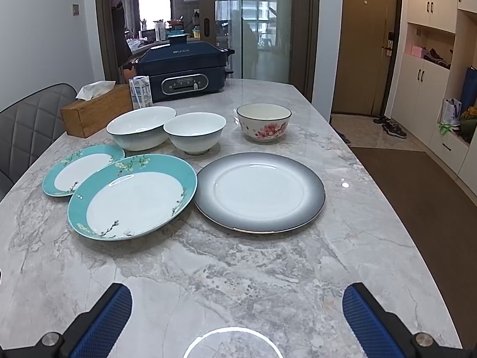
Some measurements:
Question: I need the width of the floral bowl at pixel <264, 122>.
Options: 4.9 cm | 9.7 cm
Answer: 9.7 cm

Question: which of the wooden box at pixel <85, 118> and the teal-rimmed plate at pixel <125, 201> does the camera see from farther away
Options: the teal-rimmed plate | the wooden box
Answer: the wooden box

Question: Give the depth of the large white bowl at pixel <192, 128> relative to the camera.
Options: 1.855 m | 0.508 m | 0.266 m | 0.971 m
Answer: 0.508 m

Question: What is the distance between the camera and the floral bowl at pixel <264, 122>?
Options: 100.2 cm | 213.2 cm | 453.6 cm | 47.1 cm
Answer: 47.1 cm

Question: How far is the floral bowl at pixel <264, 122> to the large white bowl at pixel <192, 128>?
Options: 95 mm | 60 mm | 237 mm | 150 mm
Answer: 150 mm

